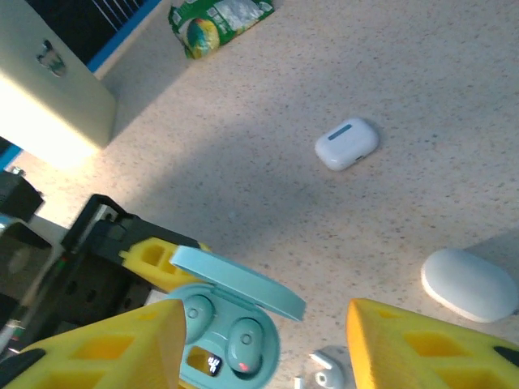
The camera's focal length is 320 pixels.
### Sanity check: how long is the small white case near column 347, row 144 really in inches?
2.4 inches

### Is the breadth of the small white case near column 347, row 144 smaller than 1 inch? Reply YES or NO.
NO

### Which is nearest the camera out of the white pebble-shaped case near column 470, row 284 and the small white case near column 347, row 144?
the white pebble-shaped case

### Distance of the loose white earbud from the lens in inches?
9.2 inches

